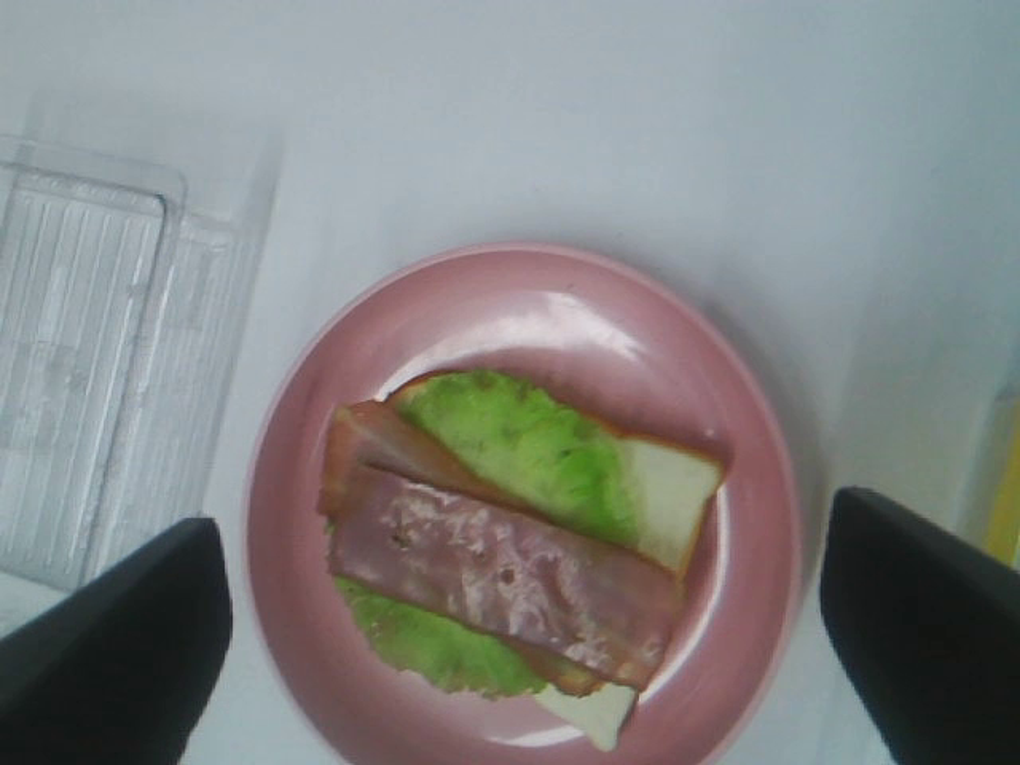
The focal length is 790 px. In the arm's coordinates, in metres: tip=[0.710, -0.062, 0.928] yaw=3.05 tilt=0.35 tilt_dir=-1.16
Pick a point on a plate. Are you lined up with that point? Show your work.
Plate: pixel (564, 317)
Where the gripper would land: (580, 415)
Gap right in the picture ≈ -0.008 m
Gap up in the picture ≈ 0.035 m
Picture right, in the arm's axes = (cos(yaw), sin(yaw)) = (cos(3.05), sin(3.05)) = (-0.996, 0.091)
Picture up, in the arm's axes = (-sin(yaw), cos(yaw)) = (-0.091, -0.996)
Move = gap right × picture right + gap up × picture up = -0.008 × (-0.996, 0.091) + 0.035 × (-0.091, -0.996) = (0.005, -0.036) m
New position = tip + move = (0.710, -0.062) + (0.005, -0.036) = (0.715, -0.098) m
Distance to move = √(0.005² + (-0.036)²) = 0.036 m
Lined up (within 0.02 m)? 0.036 ≥ 0.02, so no
